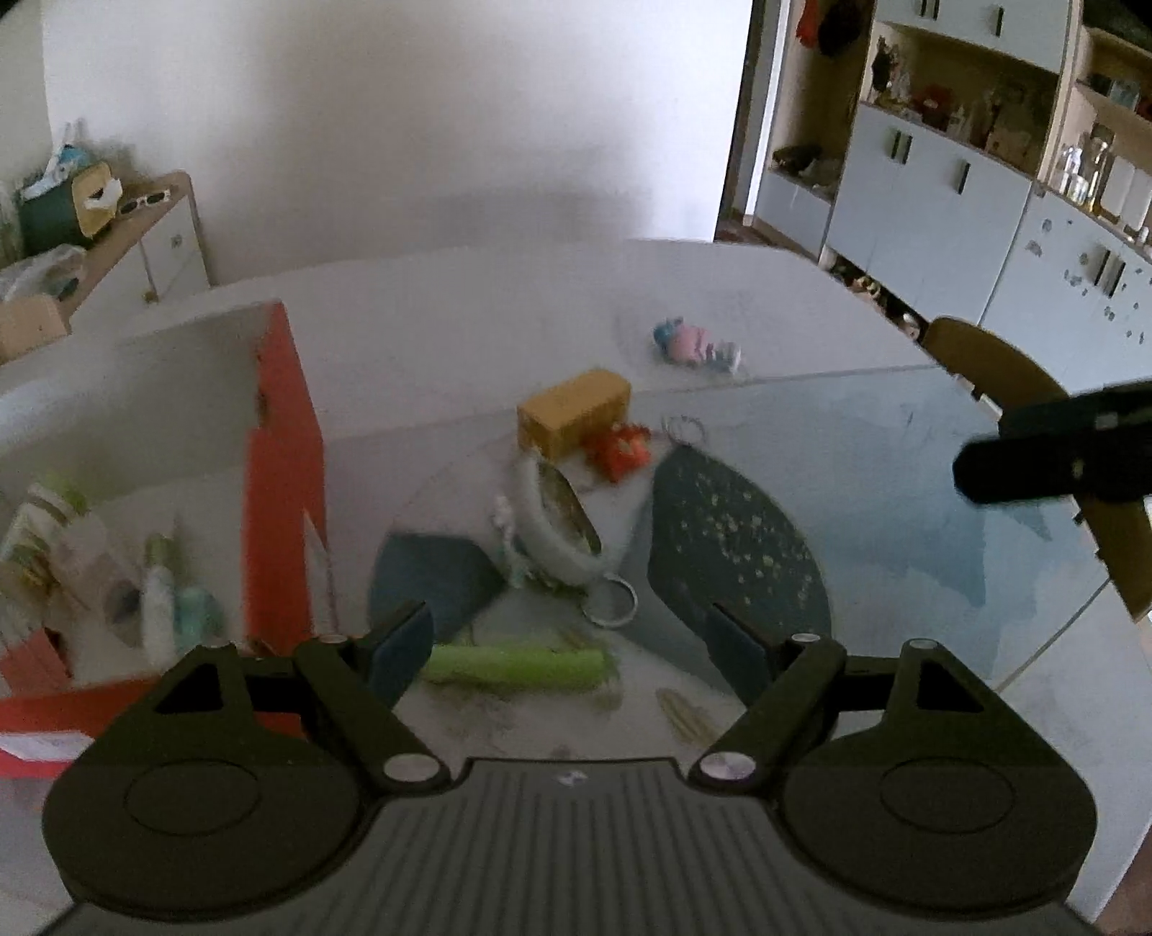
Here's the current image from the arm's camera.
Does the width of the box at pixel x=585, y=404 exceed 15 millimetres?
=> Yep
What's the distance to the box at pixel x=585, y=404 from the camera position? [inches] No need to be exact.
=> Approx. 13 inches
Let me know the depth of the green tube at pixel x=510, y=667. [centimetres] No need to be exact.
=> Approx. 22 centimetres
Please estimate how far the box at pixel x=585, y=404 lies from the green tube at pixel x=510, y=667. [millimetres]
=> Approx. 165 millimetres
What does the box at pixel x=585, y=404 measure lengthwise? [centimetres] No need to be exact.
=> Approx. 8 centimetres
